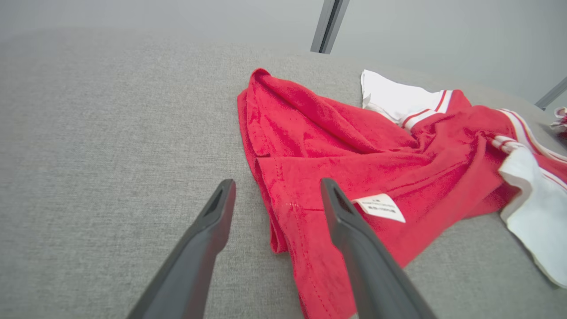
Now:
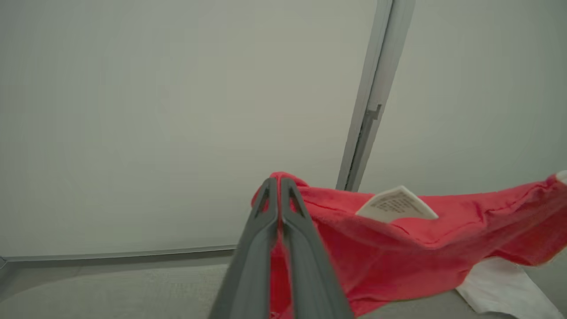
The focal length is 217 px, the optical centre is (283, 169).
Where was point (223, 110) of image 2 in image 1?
out of view
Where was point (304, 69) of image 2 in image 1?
out of view
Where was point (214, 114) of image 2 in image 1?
out of view
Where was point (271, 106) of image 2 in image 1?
out of view
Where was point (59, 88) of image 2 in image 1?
out of view
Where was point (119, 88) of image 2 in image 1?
out of view
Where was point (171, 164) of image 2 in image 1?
out of view
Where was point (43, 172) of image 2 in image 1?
out of view
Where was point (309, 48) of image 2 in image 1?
out of view
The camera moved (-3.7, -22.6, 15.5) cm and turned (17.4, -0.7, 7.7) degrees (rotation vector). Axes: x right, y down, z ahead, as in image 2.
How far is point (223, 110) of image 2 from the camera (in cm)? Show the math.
Match in image 1: out of view, so can't triangulate
Depth ~ 41.3 cm
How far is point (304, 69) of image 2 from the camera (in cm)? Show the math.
Match in image 1: out of view, so can't triangulate
Depth ~ 40.2 cm
